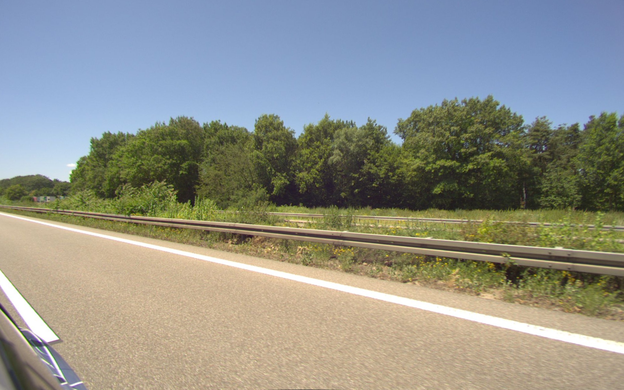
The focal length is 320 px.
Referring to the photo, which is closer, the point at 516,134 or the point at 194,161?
the point at 516,134

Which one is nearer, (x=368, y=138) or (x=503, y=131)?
(x=503, y=131)

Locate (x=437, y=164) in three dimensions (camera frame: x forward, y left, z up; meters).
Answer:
(47.54, -19.14, 4.20)

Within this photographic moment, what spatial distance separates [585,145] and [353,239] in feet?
191

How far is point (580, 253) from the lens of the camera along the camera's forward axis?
4.53 m

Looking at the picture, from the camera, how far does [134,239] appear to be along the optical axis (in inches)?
459

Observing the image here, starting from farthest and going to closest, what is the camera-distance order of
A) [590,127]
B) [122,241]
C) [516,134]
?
[590,127] → [516,134] → [122,241]

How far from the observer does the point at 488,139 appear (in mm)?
48671

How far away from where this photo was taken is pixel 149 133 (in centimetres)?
6560

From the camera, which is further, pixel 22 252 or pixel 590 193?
pixel 590 193

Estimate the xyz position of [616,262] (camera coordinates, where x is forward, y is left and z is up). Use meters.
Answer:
(4.31, -4.11, -0.89)

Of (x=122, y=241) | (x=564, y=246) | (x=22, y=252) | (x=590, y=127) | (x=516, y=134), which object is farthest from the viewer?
(x=590, y=127)

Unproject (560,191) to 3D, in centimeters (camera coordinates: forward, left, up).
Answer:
(6066, -4747, 48)

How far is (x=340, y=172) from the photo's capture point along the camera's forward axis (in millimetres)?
59565

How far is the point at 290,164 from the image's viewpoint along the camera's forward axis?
183 feet

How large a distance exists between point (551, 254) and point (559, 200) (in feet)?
189

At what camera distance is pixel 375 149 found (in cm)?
5749

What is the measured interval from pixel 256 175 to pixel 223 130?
14876mm

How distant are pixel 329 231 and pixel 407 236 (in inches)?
69.9

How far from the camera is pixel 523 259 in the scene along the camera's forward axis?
4972mm

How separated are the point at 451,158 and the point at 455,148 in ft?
13.5

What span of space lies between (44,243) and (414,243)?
460 inches

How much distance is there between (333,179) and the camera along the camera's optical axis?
57308 millimetres
